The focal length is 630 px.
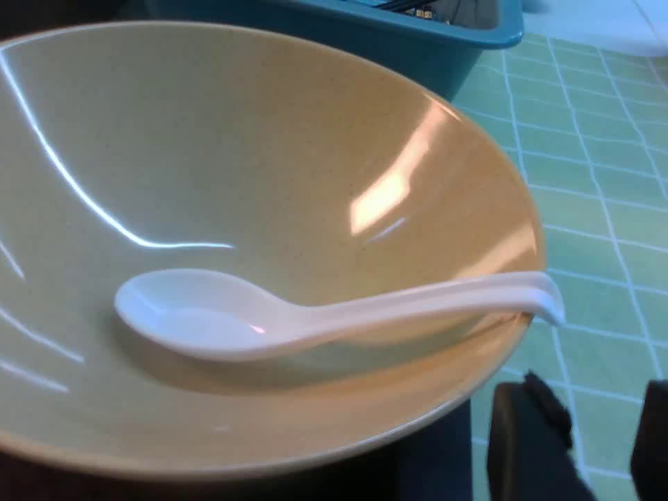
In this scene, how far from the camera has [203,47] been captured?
28.3cm

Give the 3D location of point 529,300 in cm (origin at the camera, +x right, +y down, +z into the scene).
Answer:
(5.8, 1.5, 18.5)

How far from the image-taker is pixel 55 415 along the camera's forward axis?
0.200 meters

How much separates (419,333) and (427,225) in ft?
0.186

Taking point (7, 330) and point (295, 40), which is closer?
point (7, 330)

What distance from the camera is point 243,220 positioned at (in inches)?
11.62

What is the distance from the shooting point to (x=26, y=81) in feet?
0.866

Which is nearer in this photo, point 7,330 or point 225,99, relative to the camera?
point 7,330

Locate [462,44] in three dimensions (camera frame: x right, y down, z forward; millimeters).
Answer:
(65, -104, 321)

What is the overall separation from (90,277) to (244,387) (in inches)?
3.24

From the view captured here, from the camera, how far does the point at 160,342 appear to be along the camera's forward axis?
0.252 metres

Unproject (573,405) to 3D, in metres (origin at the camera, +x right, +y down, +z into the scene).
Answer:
(0.106, 0.069, 0.277)

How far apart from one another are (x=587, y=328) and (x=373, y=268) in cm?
12.1

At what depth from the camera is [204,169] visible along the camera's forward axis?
291 mm

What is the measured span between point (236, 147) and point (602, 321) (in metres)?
0.202

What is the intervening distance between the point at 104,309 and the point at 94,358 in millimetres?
26

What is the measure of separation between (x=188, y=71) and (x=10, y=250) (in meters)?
0.106

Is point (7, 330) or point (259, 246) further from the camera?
point (259, 246)

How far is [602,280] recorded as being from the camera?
34.2 cm

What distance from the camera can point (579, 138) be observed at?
1.502ft

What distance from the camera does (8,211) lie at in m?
0.255
